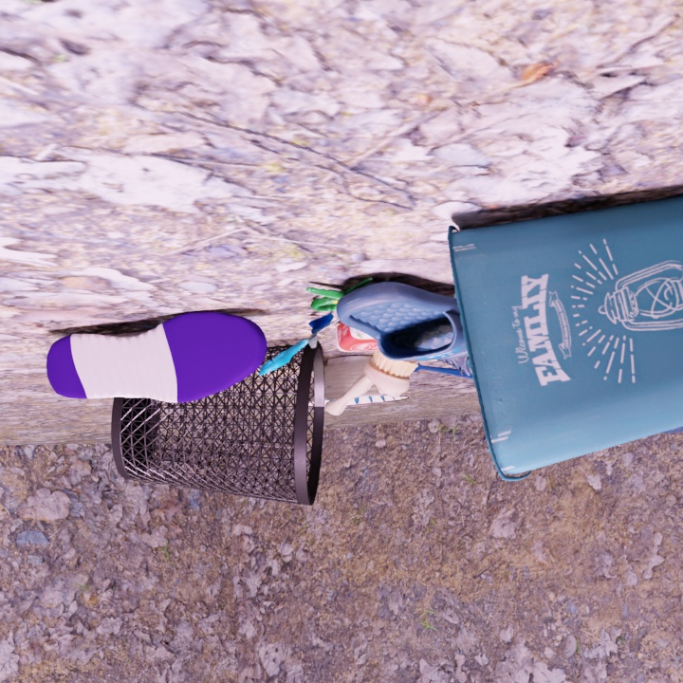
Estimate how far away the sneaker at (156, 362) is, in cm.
95.6
